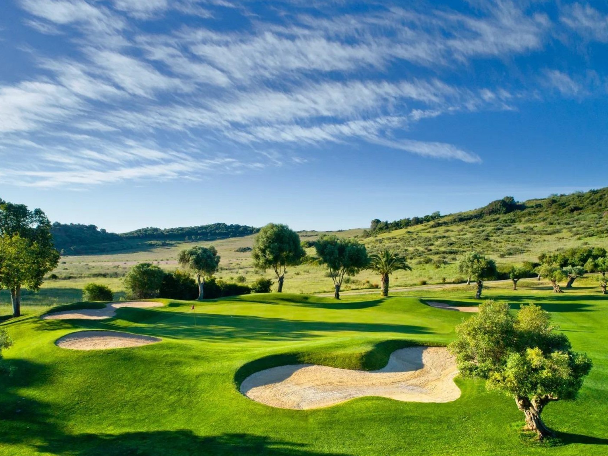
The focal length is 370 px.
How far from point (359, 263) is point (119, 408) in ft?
123

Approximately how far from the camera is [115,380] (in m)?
17.9

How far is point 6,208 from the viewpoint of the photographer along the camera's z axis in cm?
3741

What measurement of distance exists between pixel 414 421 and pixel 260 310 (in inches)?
981

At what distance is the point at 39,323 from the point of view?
27360mm

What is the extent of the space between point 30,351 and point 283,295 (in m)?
29.3

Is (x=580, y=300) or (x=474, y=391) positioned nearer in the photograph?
(x=474, y=391)

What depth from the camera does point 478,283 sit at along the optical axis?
4936cm

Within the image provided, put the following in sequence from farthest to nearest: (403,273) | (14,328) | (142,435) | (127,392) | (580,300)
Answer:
(403,273) > (580,300) > (14,328) > (127,392) > (142,435)

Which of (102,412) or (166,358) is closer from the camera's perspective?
(102,412)

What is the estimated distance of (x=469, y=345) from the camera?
1457 centimetres

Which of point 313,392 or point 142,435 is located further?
point 313,392

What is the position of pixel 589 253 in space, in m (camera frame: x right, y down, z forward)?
(47.51, 4.35, 62.13)

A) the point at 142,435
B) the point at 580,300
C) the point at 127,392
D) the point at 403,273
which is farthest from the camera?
the point at 403,273

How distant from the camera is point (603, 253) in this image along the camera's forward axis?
6181cm

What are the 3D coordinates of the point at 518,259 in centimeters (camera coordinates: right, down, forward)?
(4341, 646, 7580)

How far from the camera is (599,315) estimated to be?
35556mm

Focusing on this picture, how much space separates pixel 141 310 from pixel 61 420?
2057 centimetres

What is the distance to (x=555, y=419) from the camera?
1529 centimetres

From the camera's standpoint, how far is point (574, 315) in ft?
120

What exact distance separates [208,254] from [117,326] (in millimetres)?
21497

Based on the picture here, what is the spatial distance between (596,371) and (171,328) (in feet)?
90.3

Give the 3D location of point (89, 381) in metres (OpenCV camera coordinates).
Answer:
(-10.18, 7.28, 17.84)
